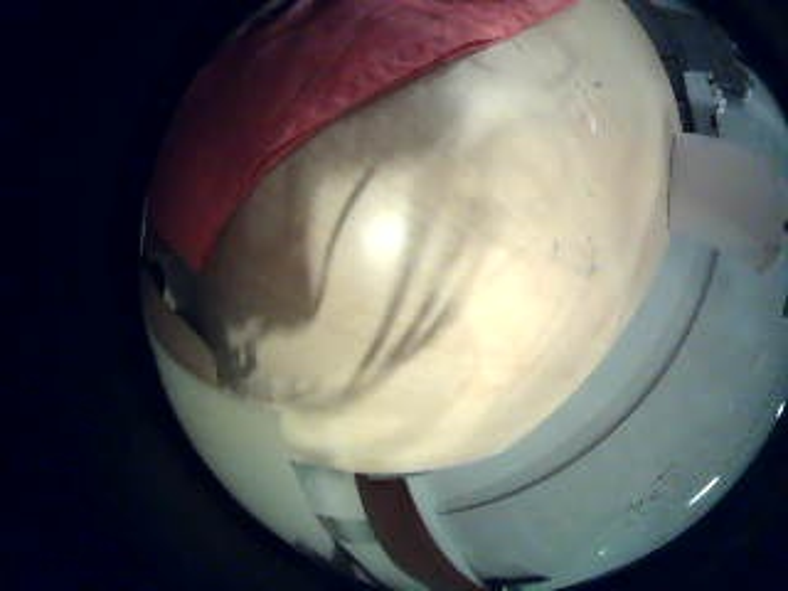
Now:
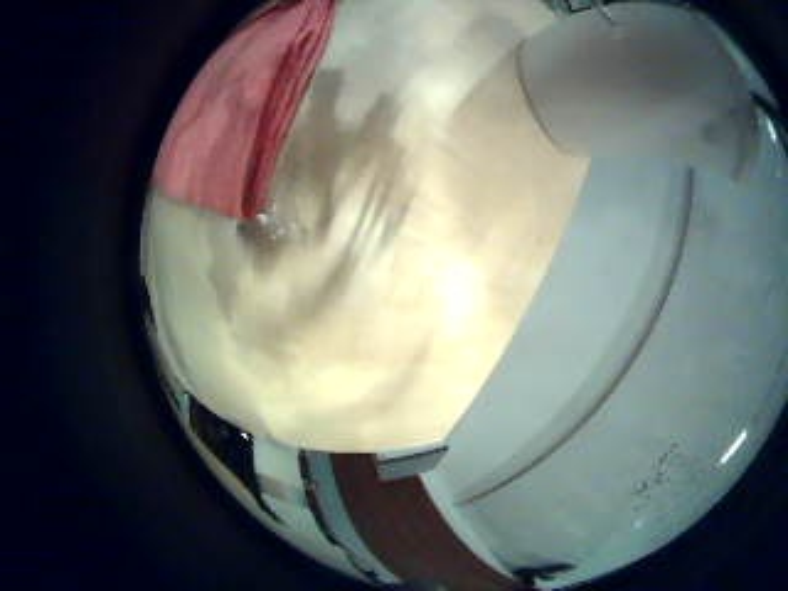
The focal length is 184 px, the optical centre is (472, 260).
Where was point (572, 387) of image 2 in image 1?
[593, 410]
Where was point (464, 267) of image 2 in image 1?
[620, 303]
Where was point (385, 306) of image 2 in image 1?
[585, 331]
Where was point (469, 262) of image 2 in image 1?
[623, 300]
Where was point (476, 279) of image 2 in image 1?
[619, 312]
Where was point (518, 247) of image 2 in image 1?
[637, 291]
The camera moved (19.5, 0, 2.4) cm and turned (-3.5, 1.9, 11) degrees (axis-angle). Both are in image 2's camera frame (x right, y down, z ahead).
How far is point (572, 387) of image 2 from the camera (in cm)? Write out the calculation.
Same point in image 1: (593, 410)
Lens distortion: too large to triangulate
Depth by eye ≈ 51.8 cm
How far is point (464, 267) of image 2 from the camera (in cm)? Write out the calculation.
Same point in image 1: (620, 303)
Lens distortion: too large to triangulate
Depth by eye ≈ 17.4 cm
